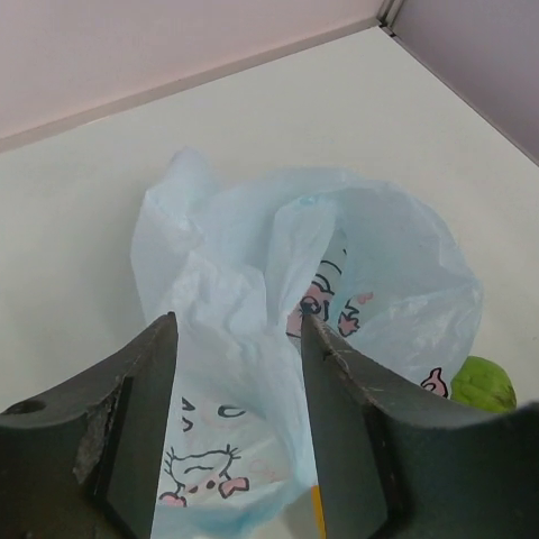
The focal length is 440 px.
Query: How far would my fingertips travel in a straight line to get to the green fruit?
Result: 0.303 meters.
